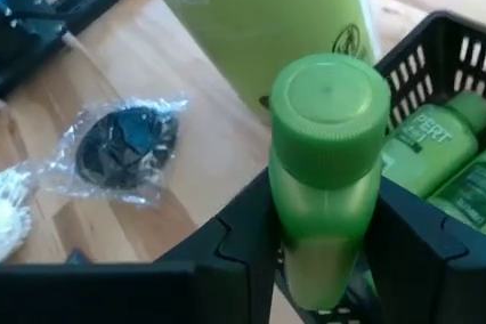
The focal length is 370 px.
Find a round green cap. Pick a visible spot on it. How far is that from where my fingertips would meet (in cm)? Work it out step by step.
Where the fingertips would meet: at (324, 182), depth ~ 10.9 cm
Round green cap: at (330, 94), depth ~ 6.5 cm
Ahead = object depth - fingertip depth = 6.5 - 10.9 = -4.4 cm
Right of the fingertips ~ -0.3 cm
Down from the fingertips ~ -2.3 cm
Straight-line distance = sqrt(ahead**2 + right**2 + down**2) = sqrt((-4.4)**2 + (-0.3)**2 + (-2.3)**2) = 5.0 cm
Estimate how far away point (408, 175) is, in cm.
16.3
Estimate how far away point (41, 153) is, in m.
0.340
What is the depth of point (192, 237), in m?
0.065
